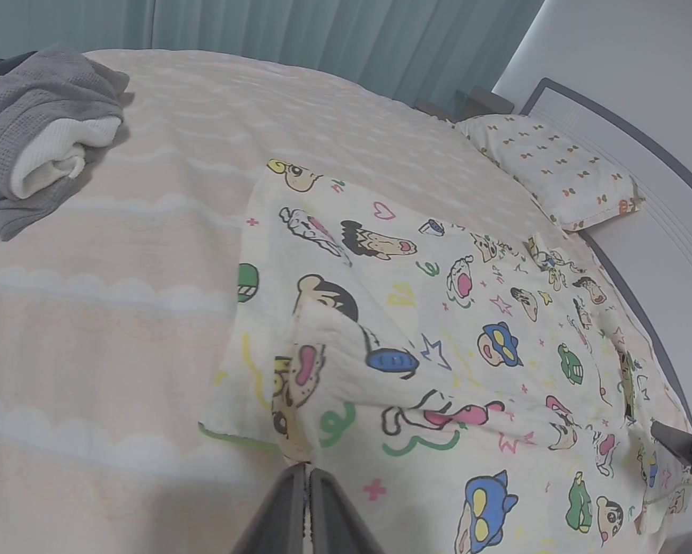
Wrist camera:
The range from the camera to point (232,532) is 0.067 meters.
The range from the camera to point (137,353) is 0.098 meters.
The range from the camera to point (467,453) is 0.103 meters.
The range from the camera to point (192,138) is 0.252 meters.
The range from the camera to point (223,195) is 0.195 meters.
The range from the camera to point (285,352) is 0.121 meters.
